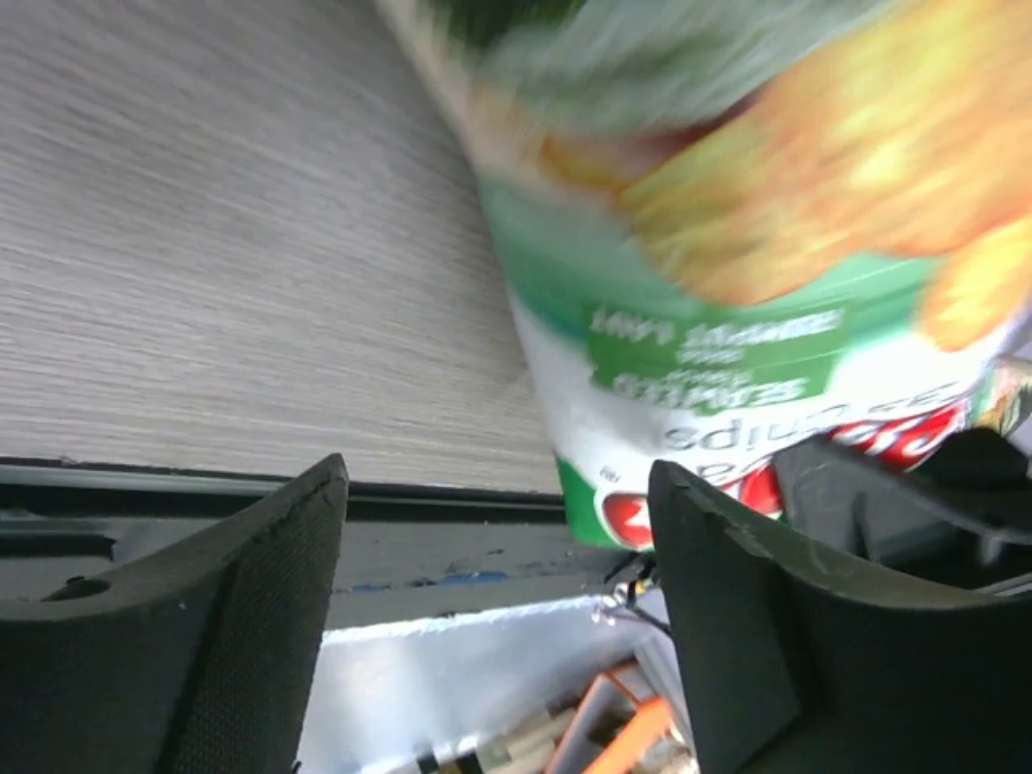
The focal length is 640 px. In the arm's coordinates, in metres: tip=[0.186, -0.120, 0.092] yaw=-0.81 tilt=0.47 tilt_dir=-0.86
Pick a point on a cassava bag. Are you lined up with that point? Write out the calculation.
Cassava bag: at (682, 313)
Spot straight below the gripper: (384, 264)
Offset right in the image ≈ 0.029 m
Offset up in the image ≈ 0.050 m (as if seen from straight overhead; perspective puts the point's pixel below the landing spot)
Image right, in the arm's axes = (cos(yaw), sin(yaw)) = (cos(-0.81), sin(-0.81)) = (0.689, -0.724)
Image up, in the arm's axes = (-sin(yaw), cos(yaw)) = (0.724, 0.689)
Move = offset right × image right + offset up × image up = 0.029 × (0.689, -0.724) + 0.050 × (0.724, 0.689) = (0.056, 0.013) m
Goal = tip + move = (0.186, -0.120) + (0.056, 0.013) = (0.242, -0.107) m
Length of the move = √(0.056² + 0.013²) = 0.057 m
Lined up (within 0.02 m)? 0.057 ≥ 0.02, so no
